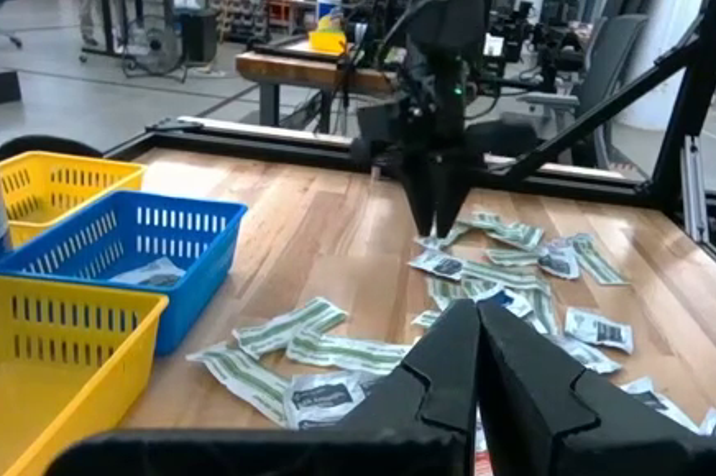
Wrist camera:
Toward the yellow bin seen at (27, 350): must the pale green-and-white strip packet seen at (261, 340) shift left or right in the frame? left
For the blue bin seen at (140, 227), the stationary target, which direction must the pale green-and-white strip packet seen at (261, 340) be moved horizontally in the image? left
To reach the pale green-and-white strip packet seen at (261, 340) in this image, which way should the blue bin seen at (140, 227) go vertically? down
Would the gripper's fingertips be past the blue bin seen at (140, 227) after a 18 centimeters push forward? no
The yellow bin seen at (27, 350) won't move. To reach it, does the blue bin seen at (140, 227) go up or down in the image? down
